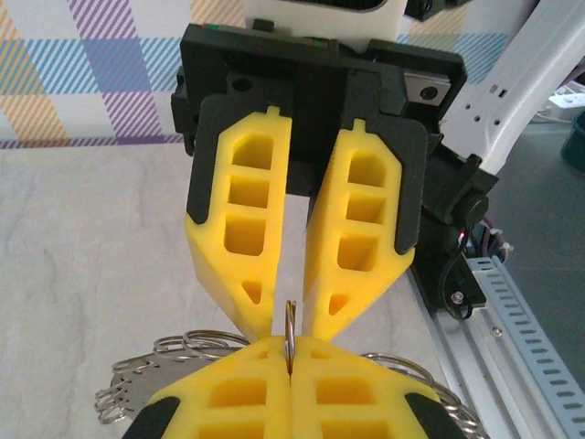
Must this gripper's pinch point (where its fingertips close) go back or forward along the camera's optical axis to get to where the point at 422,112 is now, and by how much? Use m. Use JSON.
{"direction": "forward", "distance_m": 0.041}

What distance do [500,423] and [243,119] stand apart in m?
0.376

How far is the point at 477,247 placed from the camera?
0.480 metres

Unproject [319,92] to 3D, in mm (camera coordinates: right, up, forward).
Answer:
(10, 41, 115)

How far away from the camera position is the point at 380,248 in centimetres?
9.5

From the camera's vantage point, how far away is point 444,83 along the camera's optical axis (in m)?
0.121

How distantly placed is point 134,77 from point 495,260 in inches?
24.51

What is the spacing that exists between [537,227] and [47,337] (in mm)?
631

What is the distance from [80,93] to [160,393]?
692 mm

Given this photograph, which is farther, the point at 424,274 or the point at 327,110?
the point at 424,274

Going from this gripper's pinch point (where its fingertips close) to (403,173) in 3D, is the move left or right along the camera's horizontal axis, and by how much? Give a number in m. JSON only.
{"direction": "right", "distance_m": 0.032}

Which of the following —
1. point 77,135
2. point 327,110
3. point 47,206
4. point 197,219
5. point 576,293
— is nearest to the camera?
point 197,219

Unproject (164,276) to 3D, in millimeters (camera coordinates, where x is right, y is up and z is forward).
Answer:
(-150, -68, 437)

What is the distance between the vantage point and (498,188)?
55.9cm

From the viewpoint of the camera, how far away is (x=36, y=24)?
0.538 m

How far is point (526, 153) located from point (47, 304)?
76.4 cm

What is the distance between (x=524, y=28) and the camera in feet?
1.070

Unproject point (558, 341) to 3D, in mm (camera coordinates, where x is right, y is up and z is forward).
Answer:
(293, -131, 385)

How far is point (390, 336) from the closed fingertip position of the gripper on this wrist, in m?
0.328

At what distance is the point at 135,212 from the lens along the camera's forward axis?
1.691 ft

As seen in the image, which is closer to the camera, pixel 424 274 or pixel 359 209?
pixel 359 209

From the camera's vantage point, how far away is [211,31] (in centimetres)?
10.8

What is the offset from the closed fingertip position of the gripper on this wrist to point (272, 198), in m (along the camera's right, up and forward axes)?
(-0.005, 0.041, 0.003)

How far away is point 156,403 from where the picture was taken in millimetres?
62

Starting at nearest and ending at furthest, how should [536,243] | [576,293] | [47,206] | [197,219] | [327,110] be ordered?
[197,219], [327,110], [576,293], [536,243], [47,206]

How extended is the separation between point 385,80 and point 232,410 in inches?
3.78

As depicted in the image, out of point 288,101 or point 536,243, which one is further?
point 536,243
